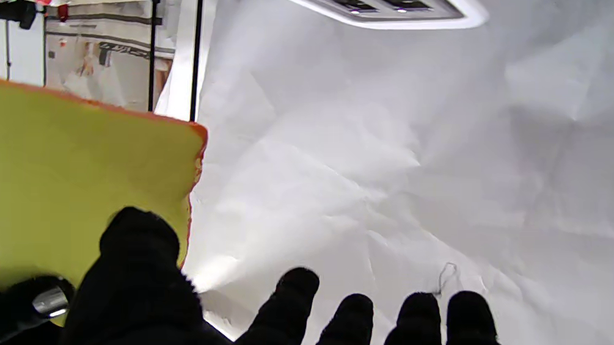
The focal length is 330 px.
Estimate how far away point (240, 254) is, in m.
1.062
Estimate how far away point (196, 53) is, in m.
1.036
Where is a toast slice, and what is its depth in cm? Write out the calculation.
Position in the image: (68, 174)
Opposite edges: (51, 274), (83, 99)
Size in pixels = √((83 - 51)² + (274 - 99)²) = 178 px
True size ≈ 9.2 cm
Depth = focal length × true size / size in pixels = 330 × 9.2 / 178 = 17.1 cm
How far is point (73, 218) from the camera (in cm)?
16.9
